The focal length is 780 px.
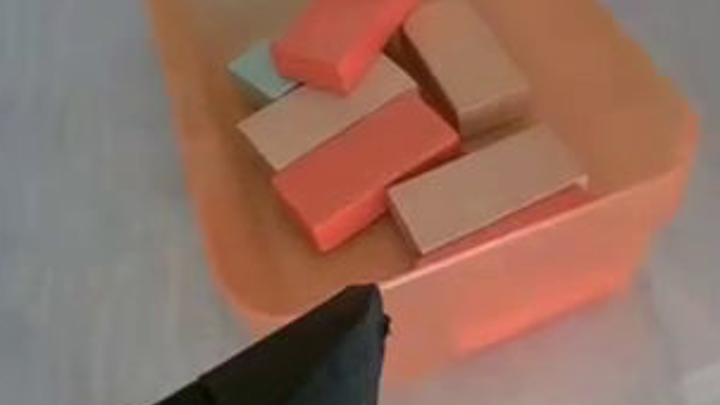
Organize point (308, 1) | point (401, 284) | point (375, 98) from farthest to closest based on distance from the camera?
point (308, 1) > point (375, 98) > point (401, 284)

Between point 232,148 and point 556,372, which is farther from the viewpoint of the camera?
point 232,148

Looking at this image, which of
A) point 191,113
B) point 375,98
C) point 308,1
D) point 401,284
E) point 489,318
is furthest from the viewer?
point 308,1

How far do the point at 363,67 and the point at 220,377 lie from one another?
21.4 cm

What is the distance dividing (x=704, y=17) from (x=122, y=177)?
240 millimetres

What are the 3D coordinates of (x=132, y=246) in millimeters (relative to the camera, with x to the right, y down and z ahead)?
(-76, 15, 284)

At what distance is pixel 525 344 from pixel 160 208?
0.457ft

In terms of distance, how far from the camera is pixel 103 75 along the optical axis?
34.2 cm

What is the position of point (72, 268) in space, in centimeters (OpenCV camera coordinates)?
(-9.5, 2.2, 28.2)

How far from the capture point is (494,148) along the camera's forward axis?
10.20 inches

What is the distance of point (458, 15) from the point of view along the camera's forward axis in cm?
30.1

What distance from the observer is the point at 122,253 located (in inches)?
11.14

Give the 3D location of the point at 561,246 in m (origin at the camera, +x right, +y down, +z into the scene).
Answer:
(0.051, 0.011, 0.192)

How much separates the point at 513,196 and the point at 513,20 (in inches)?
3.00

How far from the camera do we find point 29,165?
12.45 inches

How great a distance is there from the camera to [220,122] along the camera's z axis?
29.1cm

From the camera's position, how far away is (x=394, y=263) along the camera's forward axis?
255 mm

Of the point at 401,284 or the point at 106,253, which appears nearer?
the point at 401,284

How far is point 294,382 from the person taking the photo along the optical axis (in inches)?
3.06

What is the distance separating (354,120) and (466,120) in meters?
0.04

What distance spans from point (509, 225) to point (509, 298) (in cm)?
4.1

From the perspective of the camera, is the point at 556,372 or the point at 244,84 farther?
the point at 244,84

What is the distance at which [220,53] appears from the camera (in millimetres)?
311
